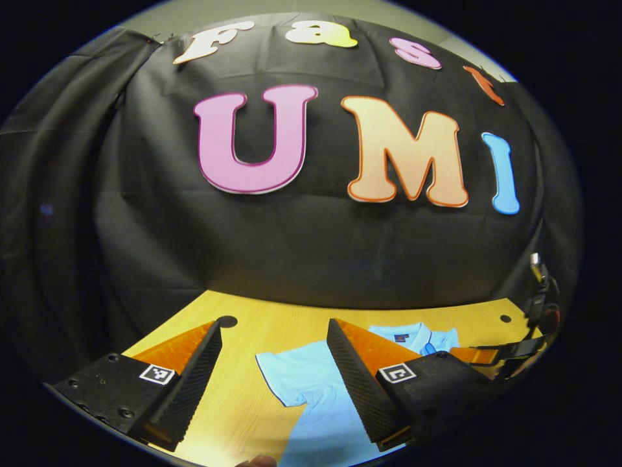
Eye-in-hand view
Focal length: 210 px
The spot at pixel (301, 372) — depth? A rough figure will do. 29 centimetres
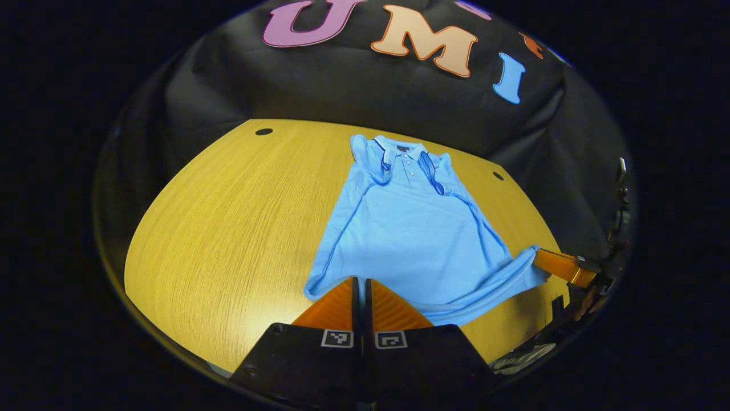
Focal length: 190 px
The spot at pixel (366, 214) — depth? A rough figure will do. 28 centimetres
